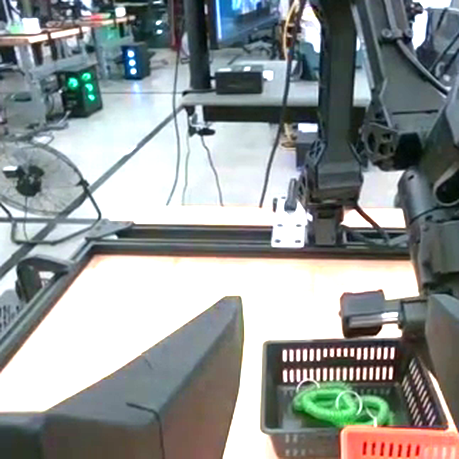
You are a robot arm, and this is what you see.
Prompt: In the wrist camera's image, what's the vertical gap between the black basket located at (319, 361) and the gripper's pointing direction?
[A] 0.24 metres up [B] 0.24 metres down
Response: B

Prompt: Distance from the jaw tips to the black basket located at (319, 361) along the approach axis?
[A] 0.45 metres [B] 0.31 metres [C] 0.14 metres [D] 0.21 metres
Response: B

